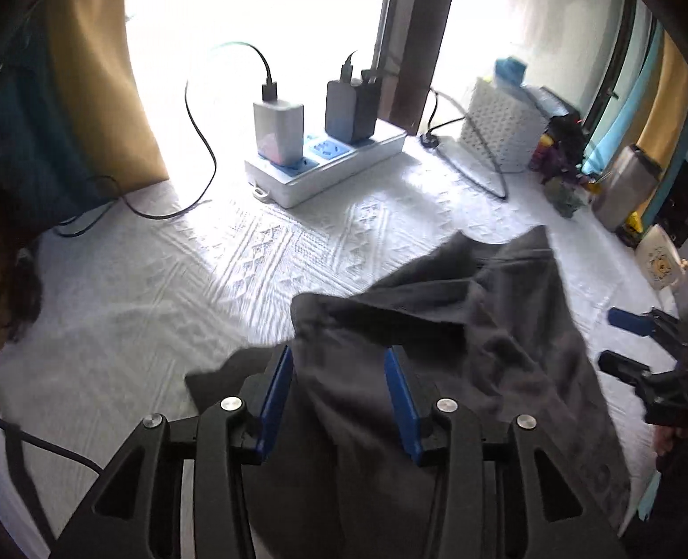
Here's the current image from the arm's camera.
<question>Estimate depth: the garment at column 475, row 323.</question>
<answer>Approximately 15.2 centimetres.</answer>
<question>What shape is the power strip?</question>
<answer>It is a long rectangular block.</answer>
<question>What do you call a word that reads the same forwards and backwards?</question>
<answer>A palindrome</answer>
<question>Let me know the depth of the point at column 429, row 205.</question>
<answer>Approximately 25.5 centimetres.</answer>
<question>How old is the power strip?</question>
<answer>The photo can't show that.</answer>
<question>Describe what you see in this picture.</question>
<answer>Black gripper fingers with blue tips reach over a crumpled dark garment on a white patterned cloth, with a power strip, cables and assorted items near a bright window.</answer>
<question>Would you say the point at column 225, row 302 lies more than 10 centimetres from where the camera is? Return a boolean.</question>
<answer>True</answer>
